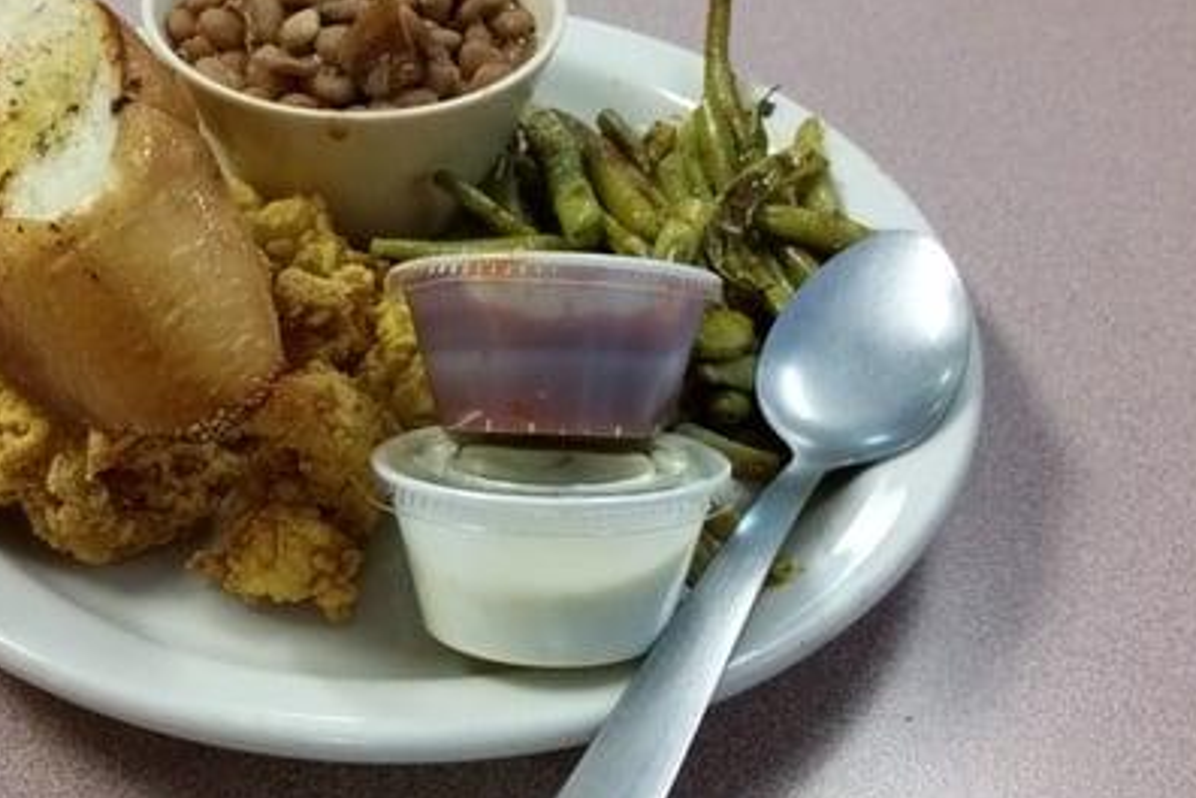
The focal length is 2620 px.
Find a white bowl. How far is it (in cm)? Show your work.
Location: (357, 140)
Edges: (143, 31), (511, 131)
Size in pixels = √((511 - 143)² + (131 - 31)²) = 381 px
True size ≈ 8.6 cm
Depth = focal length × true size / size in pixels = 2620 × 8.6 / 381 = 59.1 cm
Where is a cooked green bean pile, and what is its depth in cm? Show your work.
Location: (681, 222)
Edges: (530, 113), (777, 312)
Size in pixels = √((777 - 530)² + (312 - 113)²) = 317 px
True size ≈ 7.4 cm
Depth = focal length × true size / size in pixels = 2620 × 7.4 / 317 = 61.2 cm
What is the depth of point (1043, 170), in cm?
68.2
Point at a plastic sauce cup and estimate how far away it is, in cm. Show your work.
Location: (548, 542)
Edges: (403, 536), (693, 545)
Size in pixels = √((693 - 403)² + (545 - 536)²) = 290 px
True size ≈ 5.3 cm
Depth = focal length × true size / size in pixels = 2620 × 5.3 / 290 = 47.9 cm
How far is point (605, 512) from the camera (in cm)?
46.8
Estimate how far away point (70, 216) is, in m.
0.503
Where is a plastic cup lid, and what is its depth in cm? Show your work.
Location: (551, 485)
Edges: (376, 473), (723, 488)
Size in pixels = √((723 - 376)² + (488 - 473)²) = 347 px
True size ≈ 6.5 cm
Depth = focal length × true size / size in pixels = 2620 × 6.5 / 347 = 49.1 cm
